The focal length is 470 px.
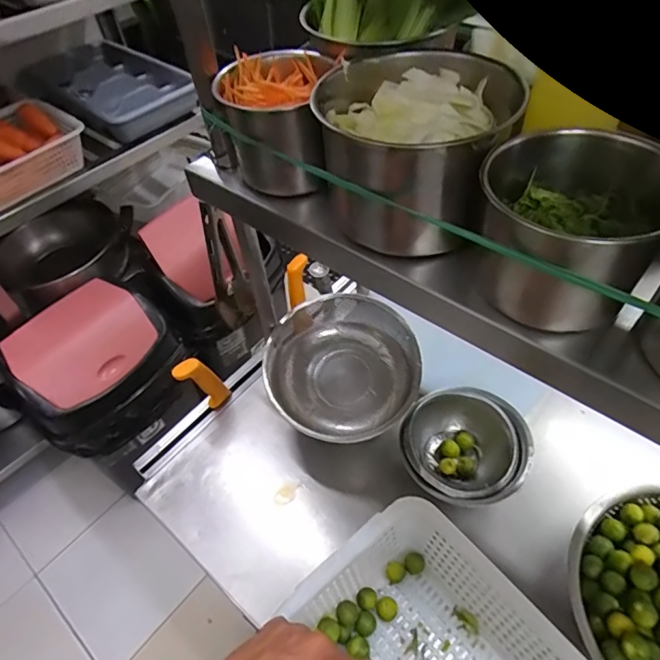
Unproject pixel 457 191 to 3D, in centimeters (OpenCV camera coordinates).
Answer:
(9.4, -10.2, 34.7)

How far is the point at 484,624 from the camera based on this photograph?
0.55 metres

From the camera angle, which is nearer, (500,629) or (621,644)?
(621,644)

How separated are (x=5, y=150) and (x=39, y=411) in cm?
64.3

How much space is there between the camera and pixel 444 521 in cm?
55.8

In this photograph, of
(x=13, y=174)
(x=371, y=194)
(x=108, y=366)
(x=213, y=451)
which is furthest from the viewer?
(x=108, y=366)

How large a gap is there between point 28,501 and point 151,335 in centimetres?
85.6

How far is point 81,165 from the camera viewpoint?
3.877 feet

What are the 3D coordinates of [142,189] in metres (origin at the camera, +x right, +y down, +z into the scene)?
(-0.699, -0.524, 1.754)

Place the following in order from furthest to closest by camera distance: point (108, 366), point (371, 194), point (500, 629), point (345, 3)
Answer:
point (108, 366) → point (500, 629) → point (345, 3) → point (371, 194)

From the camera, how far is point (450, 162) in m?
0.33

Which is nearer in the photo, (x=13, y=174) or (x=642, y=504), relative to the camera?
(x=642, y=504)

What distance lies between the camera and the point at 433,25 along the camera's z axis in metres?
0.42

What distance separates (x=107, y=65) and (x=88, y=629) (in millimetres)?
1648

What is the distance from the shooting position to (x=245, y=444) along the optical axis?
0.74 m

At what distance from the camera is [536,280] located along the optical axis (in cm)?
32.9

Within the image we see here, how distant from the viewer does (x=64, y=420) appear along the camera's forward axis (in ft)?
3.74

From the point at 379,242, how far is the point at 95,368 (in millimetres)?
1007

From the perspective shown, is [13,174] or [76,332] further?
[76,332]

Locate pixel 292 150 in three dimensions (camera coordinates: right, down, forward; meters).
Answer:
(-0.033, -0.161, 0.421)

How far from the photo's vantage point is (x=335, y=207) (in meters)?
0.43

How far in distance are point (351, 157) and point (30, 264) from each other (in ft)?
5.01

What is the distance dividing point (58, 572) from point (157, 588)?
12.59 inches
